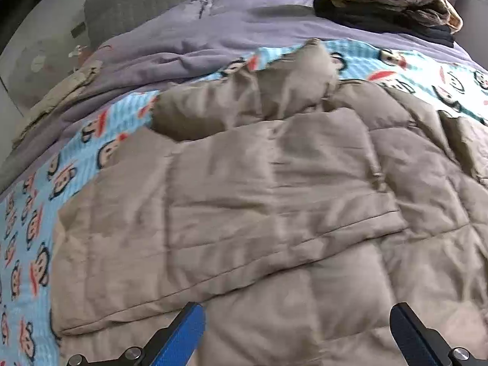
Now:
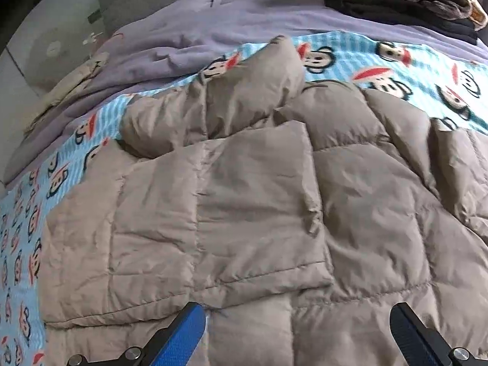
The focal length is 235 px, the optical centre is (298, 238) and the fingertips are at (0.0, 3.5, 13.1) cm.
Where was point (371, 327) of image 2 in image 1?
[444, 257]
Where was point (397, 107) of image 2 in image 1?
[416, 101]
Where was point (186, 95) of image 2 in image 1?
[234, 82]
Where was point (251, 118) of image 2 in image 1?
[301, 105]
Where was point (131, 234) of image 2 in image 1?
[196, 205]
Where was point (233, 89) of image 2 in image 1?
[285, 79]
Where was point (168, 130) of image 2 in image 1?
[221, 110]
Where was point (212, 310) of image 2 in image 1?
[311, 263]
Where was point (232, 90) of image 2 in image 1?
[283, 80]
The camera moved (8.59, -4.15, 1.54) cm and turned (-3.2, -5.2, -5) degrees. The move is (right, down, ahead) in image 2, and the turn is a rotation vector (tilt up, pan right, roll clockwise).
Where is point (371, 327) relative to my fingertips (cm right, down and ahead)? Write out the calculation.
Match in image 1: (444, 257)
Lens distortion: too large to triangulate
Estimated depth ≈ 14.4 cm
Right of the camera ≈ 4.9 cm
Down from the camera ≈ 6.0 cm
From the fingertips = (right, down, depth) - fingertips = (4.9, 6.0, 14.4) - (0.0, 3.5, 13.1) = (4.9, 2.5, 1.3) cm
Between the fingers? no
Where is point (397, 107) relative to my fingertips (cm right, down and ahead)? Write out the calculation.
Match in image 1: (416, 101)
Lens distortion: too large to triangulate
Estimated depth ≈ 20.8 cm
Right of the camera ≈ 10.7 cm
Down from the camera ≈ -14.1 cm
From the fingertips = (right, down, depth) - fingertips = (10.7, -14.1, 20.8) - (0.0, 3.5, 13.1) = (10.7, -17.6, 7.7) cm
Between the fingers? no
